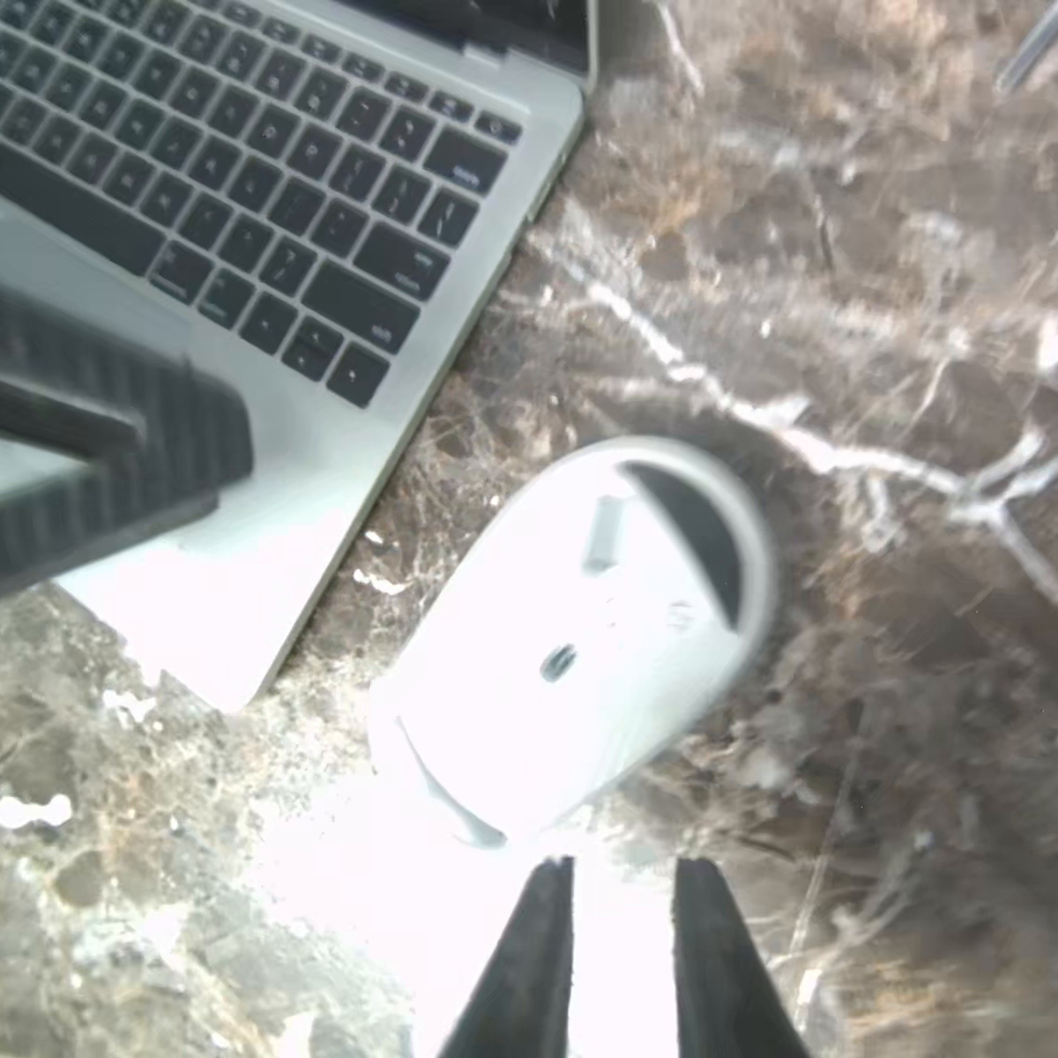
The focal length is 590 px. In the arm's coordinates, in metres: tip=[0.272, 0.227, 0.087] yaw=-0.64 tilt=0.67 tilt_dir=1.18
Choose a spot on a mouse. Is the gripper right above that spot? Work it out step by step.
Mouse: at (592, 629)
Going straight down, the gripper lands at: (669, 790)
Gap right in the image: about -0.013 m
Gap up in the image: about 0.039 m
Image right, in the arm's axes = (cos(yaw), sin(yaw)) = (cos(-0.64), sin(-0.64)) = (0.802, -0.597)
Image up, in the arm's axes = (-sin(yaw), cos(yaw)) = (0.597, 0.802)
Move = gap right * image right + gap up * image up = -0.013 * (0.802, -0.597) + 0.039 * (0.597, 0.802) = (0.013, 0.039) m
Target = tip + move = (0.272, 0.227) + (0.013, 0.039) = (0.285, 0.266) m
Length of the move = sqrt(0.013^2 + 0.039^2) = 0.041 m
Lined up (within 0.02 m)? 0.041 >= 0.02, so no
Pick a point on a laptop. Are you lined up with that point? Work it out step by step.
Laptop: at (257, 182)
Going straight down, the gripper lands at: (669, 790)
Gap right in the image: about -0.138 m
Gap up in the image: about 0.182 m
Image right, in the arm's axes = (cos(yaw), sin(yaw)) = (cos(-0.64), sin(-0.64)) = (0.802, -0.597)
Image up, in the arm's axes = (-sin(yaw), cos(yaw)) = (0.597, 0.802)
Move = gap right * image right + gap up * image up = -0.138 * (0.802, -0.597) + 0.182 * (0.597, 0.802) = (-0.002, 0.228) m
Target = tip + move = (0.272, 0.227) + (-0.002, 0.228) = (0.270, 0.455) m
Length of the move = sqrt((-0.002)^2 + 0.228^2) = 0.228 m
Lined up (within 0.02 m)? 0.228 >= 0.02, so no
